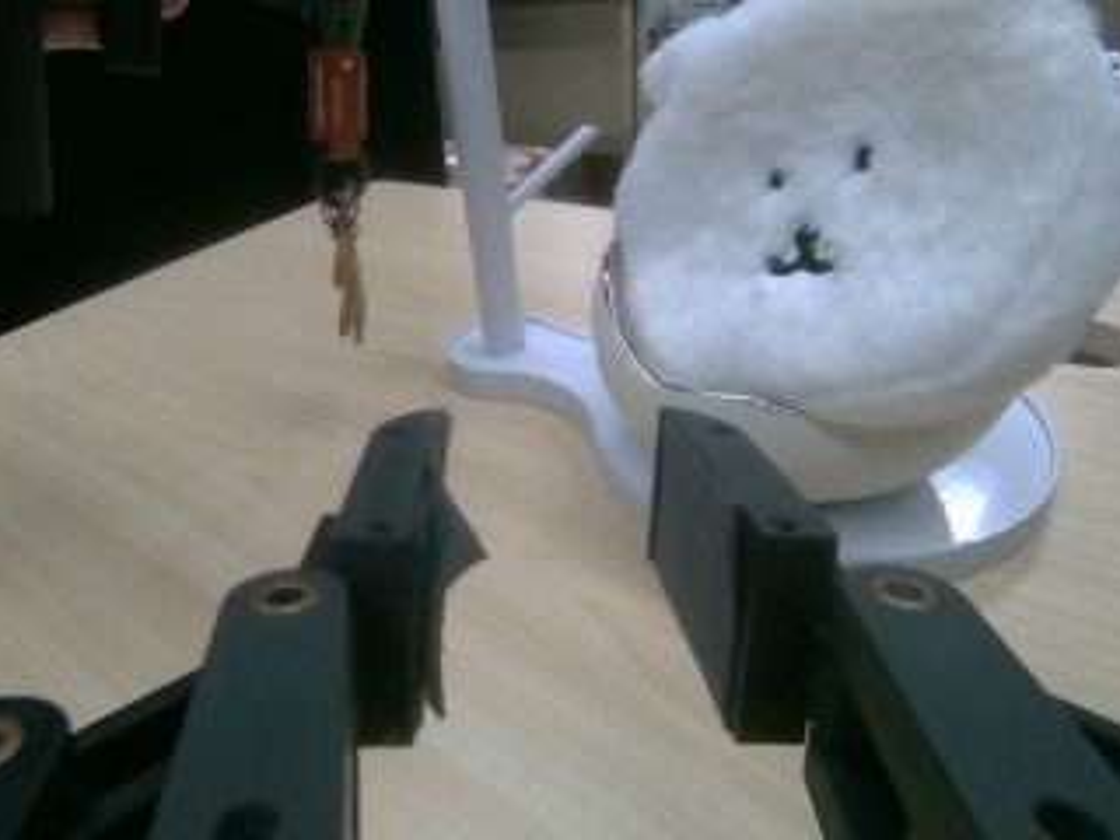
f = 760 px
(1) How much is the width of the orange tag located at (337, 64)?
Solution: 0.022m
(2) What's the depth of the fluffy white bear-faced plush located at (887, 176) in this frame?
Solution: 0.194m
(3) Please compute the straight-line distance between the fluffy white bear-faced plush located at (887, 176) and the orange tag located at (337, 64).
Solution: 0.195m
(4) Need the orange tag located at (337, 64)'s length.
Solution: 0.039m
